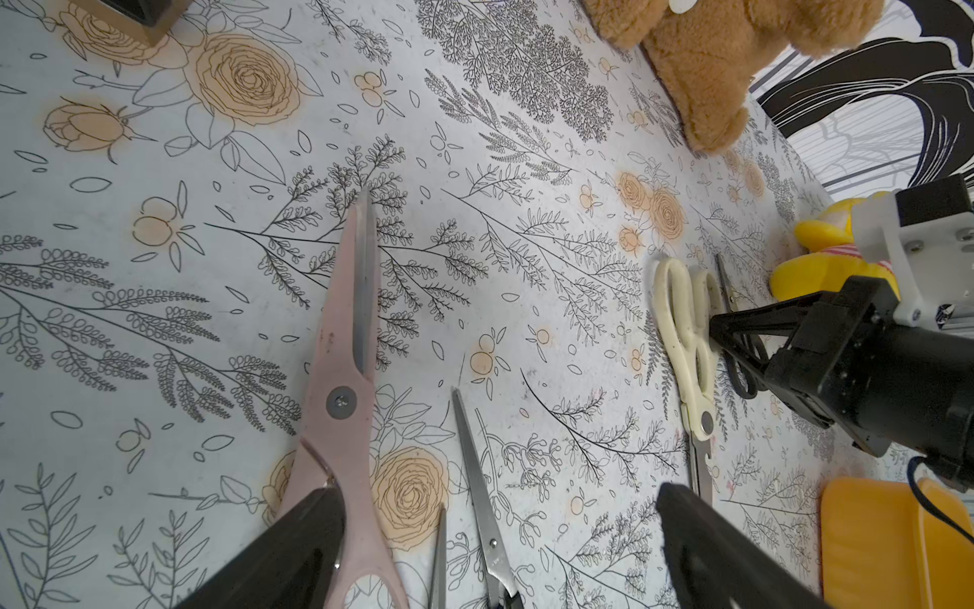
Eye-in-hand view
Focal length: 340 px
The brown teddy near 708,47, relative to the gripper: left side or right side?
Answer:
right
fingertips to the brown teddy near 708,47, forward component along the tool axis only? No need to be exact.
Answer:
about 26 centimetres
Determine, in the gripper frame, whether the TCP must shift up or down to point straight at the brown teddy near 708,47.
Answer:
up
